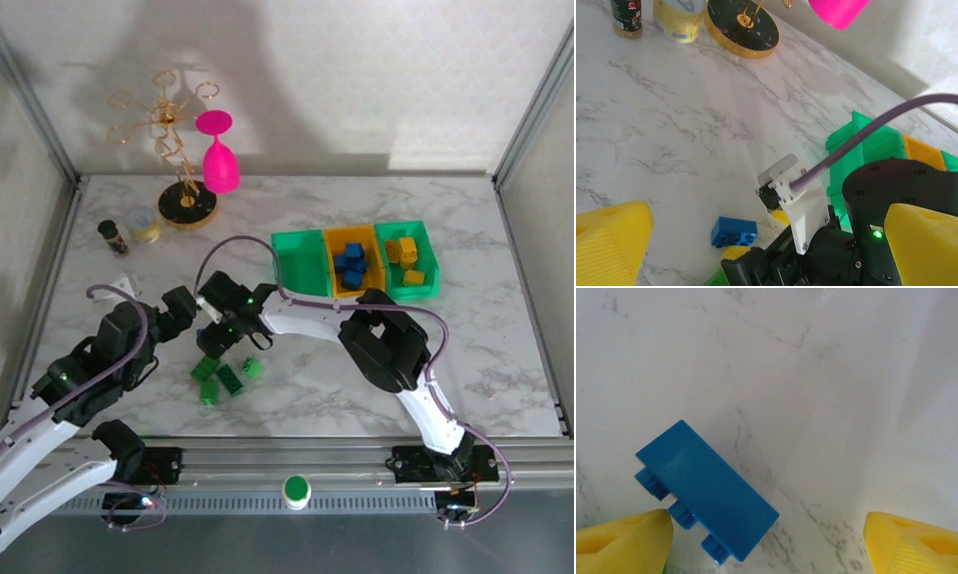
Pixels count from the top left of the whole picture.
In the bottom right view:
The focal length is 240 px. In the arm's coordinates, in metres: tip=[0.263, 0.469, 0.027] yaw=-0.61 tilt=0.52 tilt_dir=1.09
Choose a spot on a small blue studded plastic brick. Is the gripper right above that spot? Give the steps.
Small blue studded plastic brick: pixel (707, 490)
Going straight down, the gripper lands at: (768, 523)
Gap right in the image ≈ -0.018 m
Gap up in the image ≈ 0.015 m
Image right, in the arm's axes = (cos(yaw), sin(yaw)) = (cos(-0.61), sin(-0.61)) = (0.820, -0.573)
Image up, in the arm's axes = (-sin(yaw), cos(yaw)) = (0.573, 0.820)
Move = gap right × image right + gap up × image up = -0.018 × (0.820, -0.573) + 0.015 × (0.573, 0.820) = (-0.006, 0.023) m
Goal = tip + move = (0.263, 0.469) + (-0.006, 0.023) = (0.257, 0.492) m
Distance to move = √((-0.006)² + 0.023²) = 0.024 m
Lined up (within 0.02 m)? 0.024 ≥ 0.02, so no
